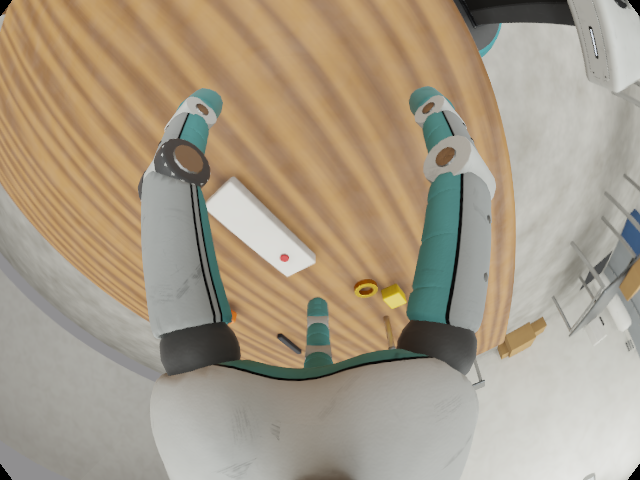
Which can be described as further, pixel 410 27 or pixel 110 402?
pixel 110 402

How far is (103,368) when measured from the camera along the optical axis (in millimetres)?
4556

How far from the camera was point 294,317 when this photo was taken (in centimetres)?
57.2

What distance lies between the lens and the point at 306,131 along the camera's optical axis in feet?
0.912

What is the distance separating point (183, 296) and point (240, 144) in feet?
0.961

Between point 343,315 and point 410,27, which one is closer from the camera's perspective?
point 410,27

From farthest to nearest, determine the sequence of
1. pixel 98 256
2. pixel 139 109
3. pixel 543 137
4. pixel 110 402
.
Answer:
pixel 110 402
pixel 543 137
pixel 98 256
pixel 139 109

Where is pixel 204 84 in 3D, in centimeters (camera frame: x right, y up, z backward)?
(-14.5, 19.5, -22.5)

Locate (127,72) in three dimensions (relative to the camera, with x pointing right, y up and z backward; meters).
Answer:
(-0.269, 0.234, -0.189)

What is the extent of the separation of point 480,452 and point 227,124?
577.8 cm

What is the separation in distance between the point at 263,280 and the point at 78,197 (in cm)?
47.0

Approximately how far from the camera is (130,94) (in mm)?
212

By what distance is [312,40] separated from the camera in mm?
200

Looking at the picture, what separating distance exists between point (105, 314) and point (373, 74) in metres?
4.396

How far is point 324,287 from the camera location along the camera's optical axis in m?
0.489

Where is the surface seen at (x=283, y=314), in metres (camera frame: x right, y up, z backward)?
(-0.091, -0.186, -0.562)

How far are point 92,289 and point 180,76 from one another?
11.588 feet

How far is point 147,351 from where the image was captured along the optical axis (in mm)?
3406

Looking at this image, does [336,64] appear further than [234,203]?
No

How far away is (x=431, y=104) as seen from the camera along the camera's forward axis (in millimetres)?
74

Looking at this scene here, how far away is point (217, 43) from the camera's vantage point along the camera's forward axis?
19.2 cm

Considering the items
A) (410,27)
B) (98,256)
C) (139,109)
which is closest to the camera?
(410,27)

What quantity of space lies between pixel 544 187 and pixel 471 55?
1.866m
